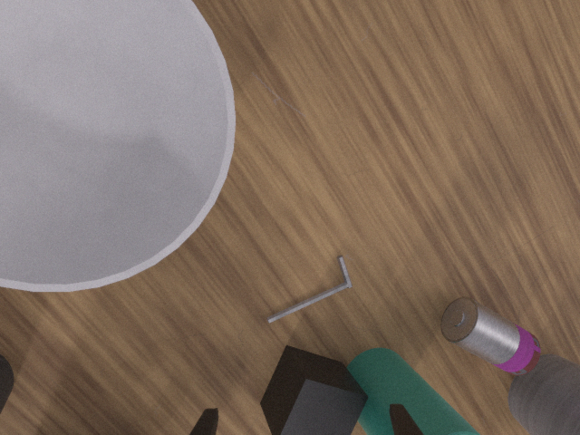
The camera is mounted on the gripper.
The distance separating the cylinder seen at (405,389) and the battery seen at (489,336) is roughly 6.0cm.
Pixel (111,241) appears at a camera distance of 20.2cm.
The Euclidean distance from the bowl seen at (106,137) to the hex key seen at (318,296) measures 12.6cm.
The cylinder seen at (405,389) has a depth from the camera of 22.8cm.
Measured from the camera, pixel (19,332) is 21.7cm away.
